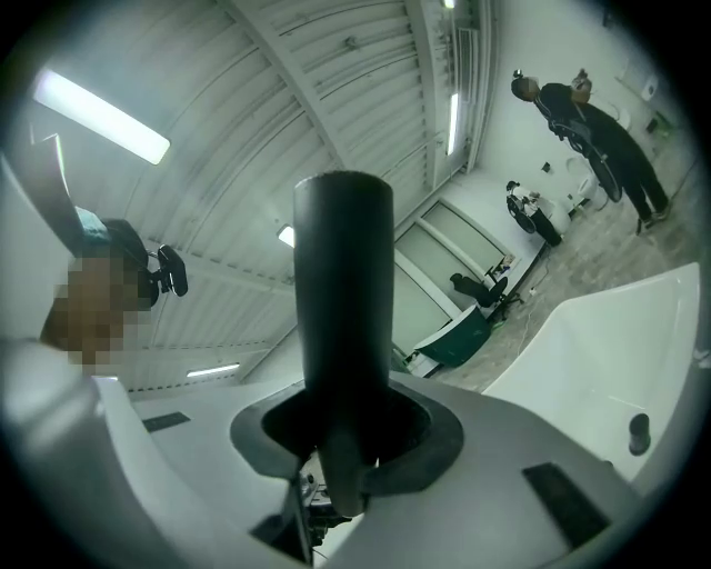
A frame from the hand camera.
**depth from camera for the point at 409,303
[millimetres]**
Estimated at 3249 mm.

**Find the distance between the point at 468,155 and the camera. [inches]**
Somewhere near 112.2 in.

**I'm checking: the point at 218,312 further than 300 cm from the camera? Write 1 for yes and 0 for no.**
0

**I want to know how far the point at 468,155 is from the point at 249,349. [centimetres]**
They're about 675.1 cm apart.

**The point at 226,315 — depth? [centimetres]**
Roughly 228.8 cm from the viewpoint.

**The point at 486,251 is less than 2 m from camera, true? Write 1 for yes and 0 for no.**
0

